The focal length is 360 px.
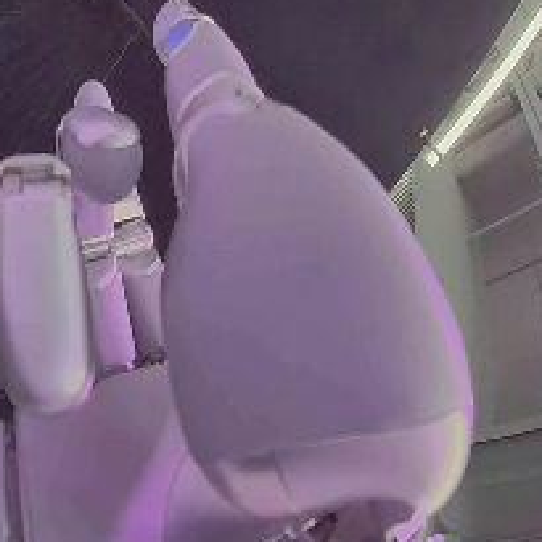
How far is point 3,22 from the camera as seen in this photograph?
528mm

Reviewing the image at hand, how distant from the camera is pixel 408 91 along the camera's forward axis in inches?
40.66

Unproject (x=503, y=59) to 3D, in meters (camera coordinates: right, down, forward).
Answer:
(1.594, -0.980, 1.944)

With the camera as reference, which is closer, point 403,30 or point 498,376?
point 403,30

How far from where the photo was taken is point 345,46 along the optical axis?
94.0 cm

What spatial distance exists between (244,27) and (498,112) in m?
2.49

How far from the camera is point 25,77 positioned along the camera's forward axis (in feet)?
1.92

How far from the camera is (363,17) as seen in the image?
2.966 ft

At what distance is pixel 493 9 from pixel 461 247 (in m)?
1.67

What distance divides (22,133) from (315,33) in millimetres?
798

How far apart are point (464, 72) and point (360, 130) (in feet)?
1.30

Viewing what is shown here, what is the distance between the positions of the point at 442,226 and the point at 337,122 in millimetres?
1500

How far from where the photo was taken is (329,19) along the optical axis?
0.90 m

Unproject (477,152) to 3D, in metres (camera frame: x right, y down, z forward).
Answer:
(1.663, -0.648, 2.565)

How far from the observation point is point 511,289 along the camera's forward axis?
238.3 cm

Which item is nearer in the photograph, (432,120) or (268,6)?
(268,6)

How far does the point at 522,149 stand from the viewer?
8.092ft

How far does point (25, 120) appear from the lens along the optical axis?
594mm

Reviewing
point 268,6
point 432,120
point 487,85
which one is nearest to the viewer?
point 268,6

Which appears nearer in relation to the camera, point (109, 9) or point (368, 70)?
point (109, 9)

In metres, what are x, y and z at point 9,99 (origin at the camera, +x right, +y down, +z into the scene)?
(-0.541, -0.261, 0.563)

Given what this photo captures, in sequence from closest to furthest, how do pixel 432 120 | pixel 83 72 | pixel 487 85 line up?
pixel 83 72
pixel 432 120
pixel 487 85

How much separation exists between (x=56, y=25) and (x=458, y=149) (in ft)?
9.10
